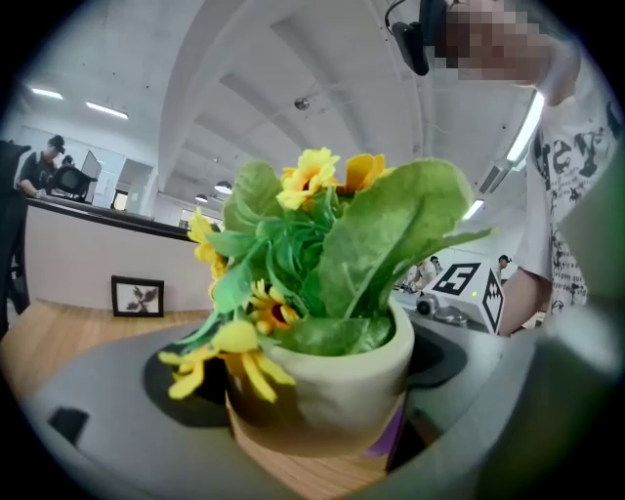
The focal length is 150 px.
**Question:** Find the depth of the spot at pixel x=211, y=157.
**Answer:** 345.5 centimeters.

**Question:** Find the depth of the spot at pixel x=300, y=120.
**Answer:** 240.0 centimeters.

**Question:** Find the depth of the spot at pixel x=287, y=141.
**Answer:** 300.0 centimeters.

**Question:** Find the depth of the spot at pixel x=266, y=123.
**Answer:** 250.4 centimeters.

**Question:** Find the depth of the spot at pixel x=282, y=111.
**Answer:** 221.7 centimeters.

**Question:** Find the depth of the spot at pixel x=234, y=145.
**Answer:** 309.2 centimeters.

